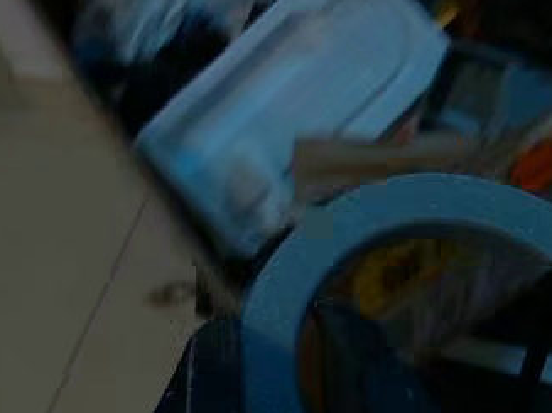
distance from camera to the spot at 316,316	3.9 in
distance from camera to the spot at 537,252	4.3 in
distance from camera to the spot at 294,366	3.6 in
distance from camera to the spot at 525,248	4.3 in
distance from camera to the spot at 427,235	4.4 in
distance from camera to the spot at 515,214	4.3 in
